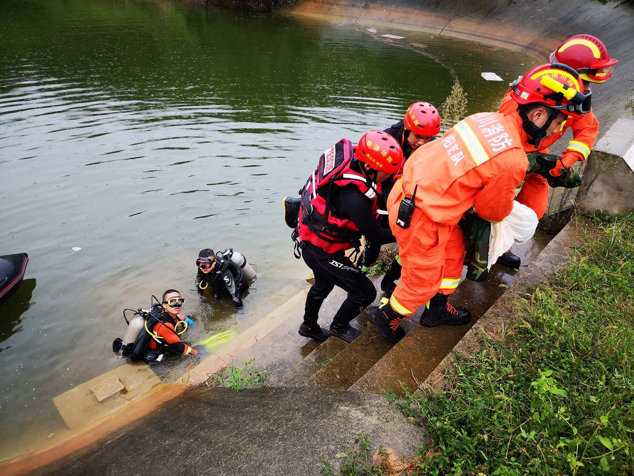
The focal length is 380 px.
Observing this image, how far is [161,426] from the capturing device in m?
3.13

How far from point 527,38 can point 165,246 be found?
2350 centimetres

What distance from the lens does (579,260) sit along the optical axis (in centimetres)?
353

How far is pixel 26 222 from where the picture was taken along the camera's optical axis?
7.25 metres

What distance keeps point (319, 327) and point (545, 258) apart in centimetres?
239

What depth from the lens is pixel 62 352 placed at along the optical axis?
16.9 feet

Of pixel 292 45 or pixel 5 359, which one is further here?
pixel 292 45

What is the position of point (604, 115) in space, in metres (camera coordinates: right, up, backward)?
(6.52, 2.78, -8.53)

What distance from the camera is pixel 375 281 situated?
4.51 metres

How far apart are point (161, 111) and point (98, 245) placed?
6.37 meters

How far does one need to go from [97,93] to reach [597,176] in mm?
14117

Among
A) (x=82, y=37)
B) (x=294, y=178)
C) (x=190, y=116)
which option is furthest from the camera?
(x=82, y=37)

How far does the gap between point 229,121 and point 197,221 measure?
5.02 m

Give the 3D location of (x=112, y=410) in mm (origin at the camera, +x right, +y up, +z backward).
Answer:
(-2261, -1906, -4152)

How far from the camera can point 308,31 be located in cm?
2539

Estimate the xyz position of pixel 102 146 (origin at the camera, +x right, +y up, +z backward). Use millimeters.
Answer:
(-5491, 2323, -9602)

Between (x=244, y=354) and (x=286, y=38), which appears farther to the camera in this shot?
(x=286, y=38)

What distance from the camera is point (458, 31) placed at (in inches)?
965

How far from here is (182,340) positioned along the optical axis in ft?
16.8

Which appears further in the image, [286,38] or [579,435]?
[286,38]

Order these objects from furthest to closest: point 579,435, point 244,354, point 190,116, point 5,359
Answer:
1. point 190,116
2. point 5,359
3. point 244,354
4. point 579,435

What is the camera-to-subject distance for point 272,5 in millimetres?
30766

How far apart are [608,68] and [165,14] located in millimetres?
31333
